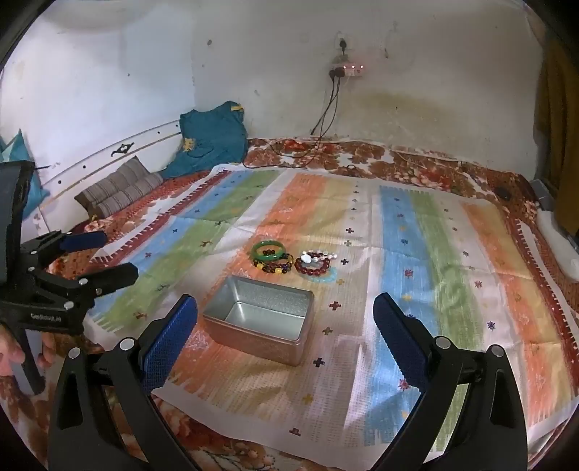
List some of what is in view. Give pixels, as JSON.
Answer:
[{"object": "red bead bracelet", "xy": [312, 266]}, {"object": "green bangle", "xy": [269, 251]}]

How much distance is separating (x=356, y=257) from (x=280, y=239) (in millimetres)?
181

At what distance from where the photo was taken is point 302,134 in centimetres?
112.0

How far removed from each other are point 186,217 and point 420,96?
112.7 cm

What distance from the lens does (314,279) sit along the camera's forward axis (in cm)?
42.4

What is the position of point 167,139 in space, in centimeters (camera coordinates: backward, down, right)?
(-106.9, -56.8, -70.6)

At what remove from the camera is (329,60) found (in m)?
0.826

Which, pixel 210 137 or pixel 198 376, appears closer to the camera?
pixel 198 376

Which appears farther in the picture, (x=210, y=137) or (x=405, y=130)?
(x=210, y=137)

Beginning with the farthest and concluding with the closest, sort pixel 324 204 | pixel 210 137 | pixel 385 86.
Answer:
pixel 210 137 > pixel 385 86 > pixel 324 204

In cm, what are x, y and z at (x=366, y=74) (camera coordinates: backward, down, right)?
(-80.7, -77.3, 37.1)

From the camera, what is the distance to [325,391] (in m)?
0.232

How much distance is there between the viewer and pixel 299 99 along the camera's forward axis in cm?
100.8

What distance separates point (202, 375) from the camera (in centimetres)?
25.0

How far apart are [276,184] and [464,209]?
70.4 centimetres

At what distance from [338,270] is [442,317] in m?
0.231

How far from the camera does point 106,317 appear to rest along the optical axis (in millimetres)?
311

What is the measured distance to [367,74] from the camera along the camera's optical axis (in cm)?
80.4
